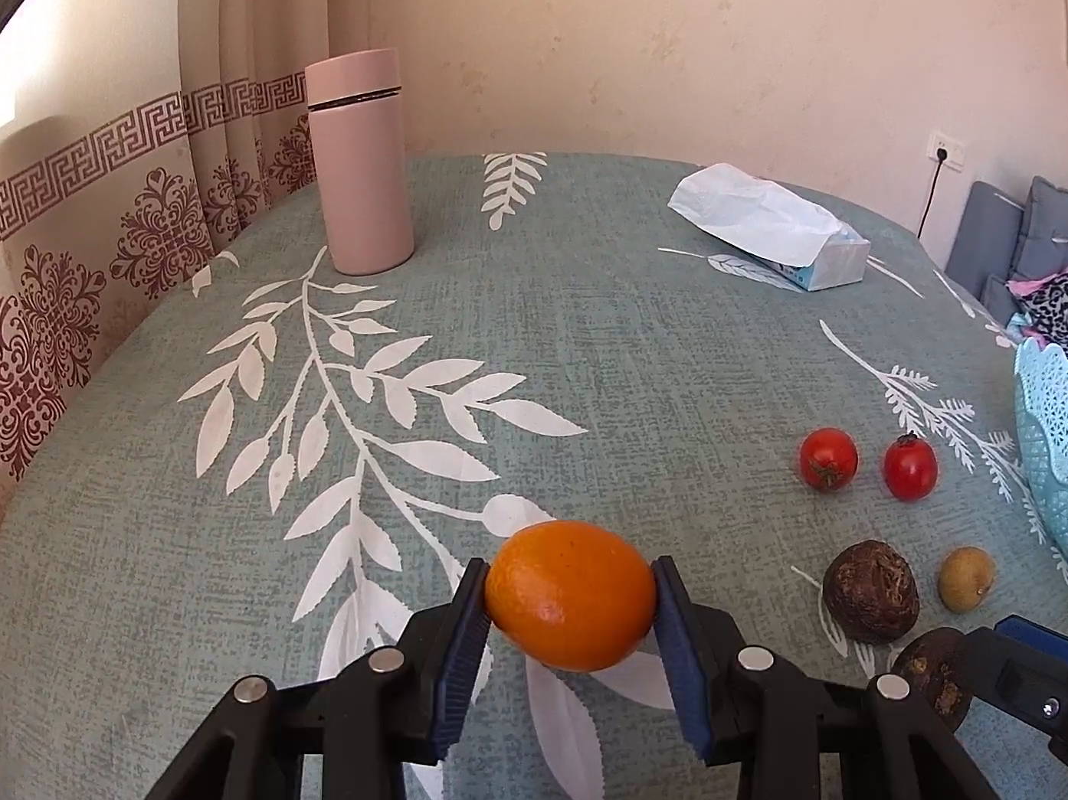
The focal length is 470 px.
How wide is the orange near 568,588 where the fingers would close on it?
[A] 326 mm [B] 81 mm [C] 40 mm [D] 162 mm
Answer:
[C] 40 mm
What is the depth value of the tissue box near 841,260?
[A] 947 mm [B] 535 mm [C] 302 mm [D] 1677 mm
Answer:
[C] 302 mm
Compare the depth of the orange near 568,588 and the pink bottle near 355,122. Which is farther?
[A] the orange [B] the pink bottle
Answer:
[B] the pink bottle
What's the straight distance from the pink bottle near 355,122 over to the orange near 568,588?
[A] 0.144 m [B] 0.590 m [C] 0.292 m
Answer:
[C] 0.292 m
